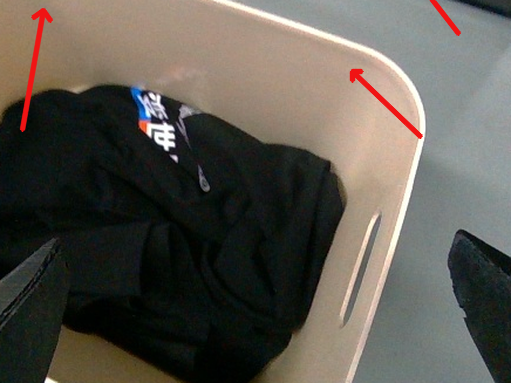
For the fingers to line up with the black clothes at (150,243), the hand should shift 6 cm left.
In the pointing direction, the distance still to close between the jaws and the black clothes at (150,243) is 22 cm.
